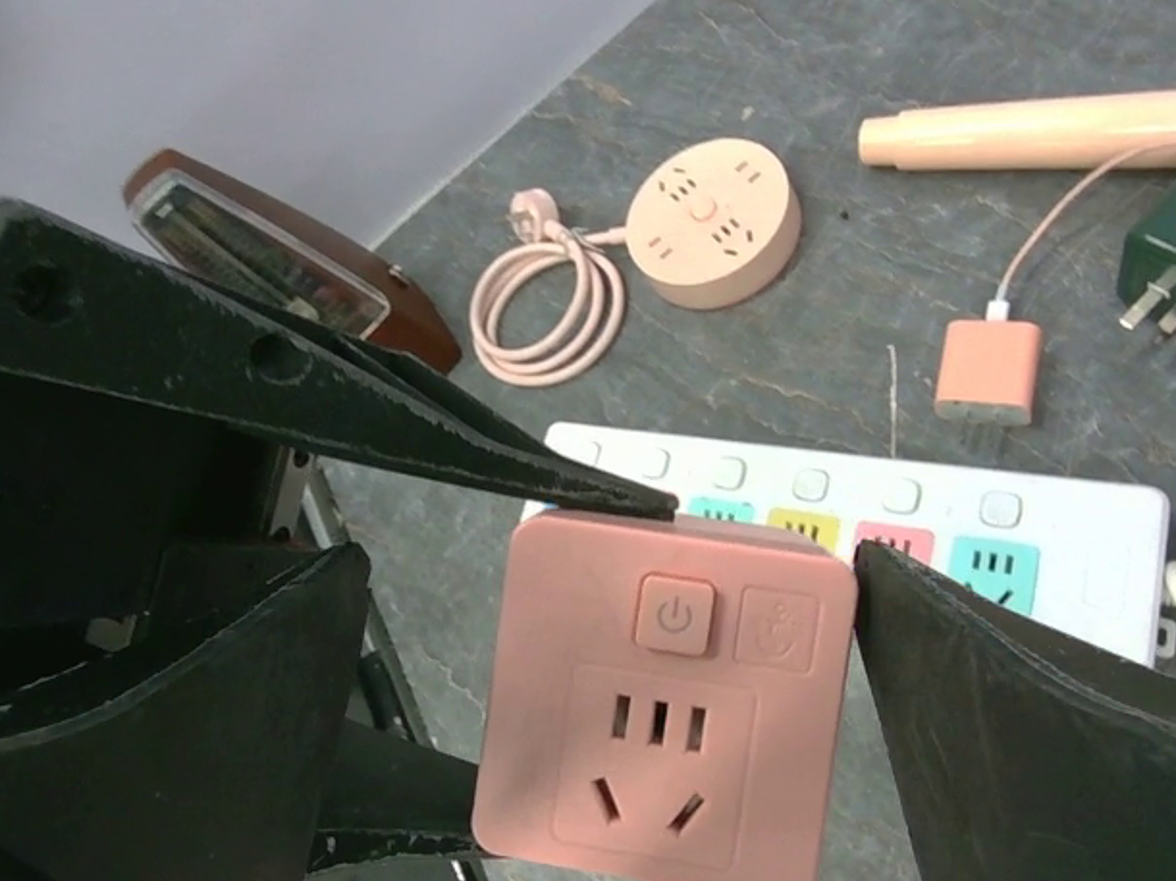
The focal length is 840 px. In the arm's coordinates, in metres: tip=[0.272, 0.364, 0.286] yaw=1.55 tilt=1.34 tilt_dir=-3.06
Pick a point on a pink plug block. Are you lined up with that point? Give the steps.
Pink plug block: at (668, 693)
Going straight down, the gripper lands at: (608, 561)
Gap right in the image ≈ 0.009 m
Gap up in the image ≈ -0.023 m
Image right, in the arm's axes = (cos(yaw), sin(yaw)) = (cos(1.55), sin(1.55)) = (0.021, 1.000)
Image up, in the arm's axes = (-sin(yaw), cos(yaw)) = (-1.000, 0.021)
Move = gap right × image right + gap up × image up = 0.009 × (0.021, 1.000) + (-0.023) × (-1.000, 0.021) = (0.023, 0.009) m
Target = tip + move = (0.272, 0.364) + (0.023, 0.009) = (0.295, 0.373) m
Length of the move = √(0.023² + 0.009²) = 0.025 m
Lined up (within 0.02 m)? 0.025 ≥ 0.02, so no
